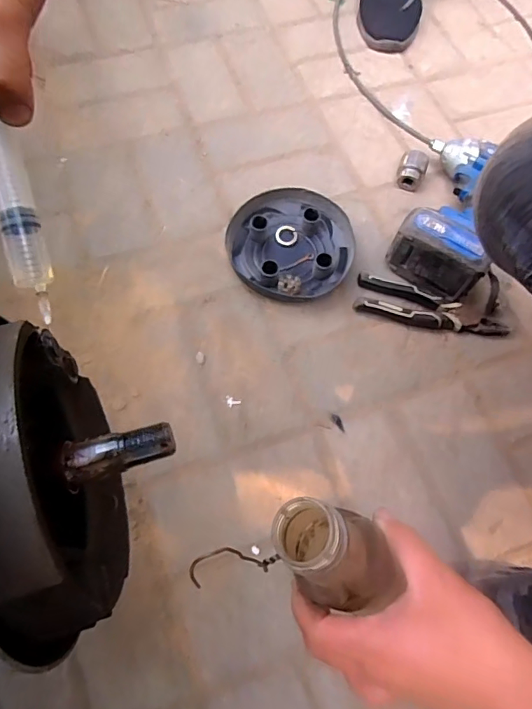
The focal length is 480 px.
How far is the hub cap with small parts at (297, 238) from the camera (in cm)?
63.6
